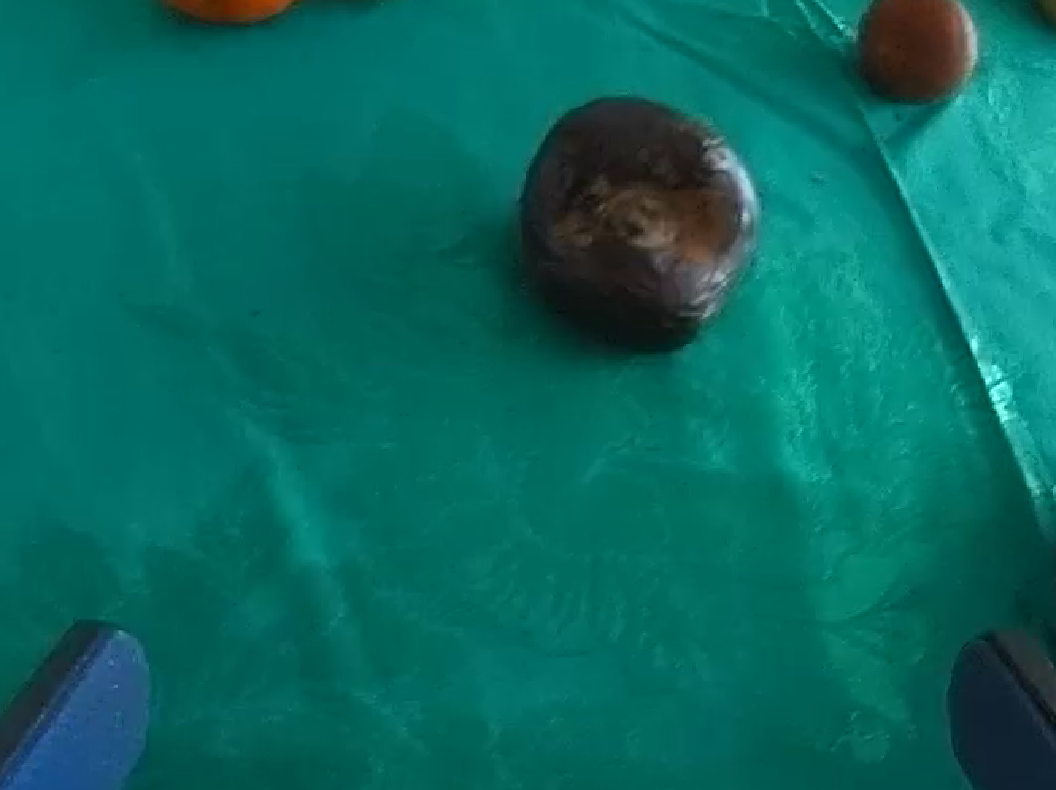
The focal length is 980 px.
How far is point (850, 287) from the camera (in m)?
0.195
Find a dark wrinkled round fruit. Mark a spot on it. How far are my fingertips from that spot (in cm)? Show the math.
Where the fingertips would meet: pixel (540, 608), depth: about 13.1 cm
Dark wrinkled round fruit: pixel (639, 210), depth: about 15.7 cm
Ahead = object depth - fingertip depth = 15.7 - 13.1 = 2.6 cm
Right of the fingertips: about 1.6 cm
Down from the fingertips: about -5.8 cm
Straight-line distance = sqrt(ahead^2 + right^2 + down^2) = sqrt(2.6^2 + 1.6^2 + (-5.8)^2) = 6.6 cm
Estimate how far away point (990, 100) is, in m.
0.260
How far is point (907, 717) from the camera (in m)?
0.142
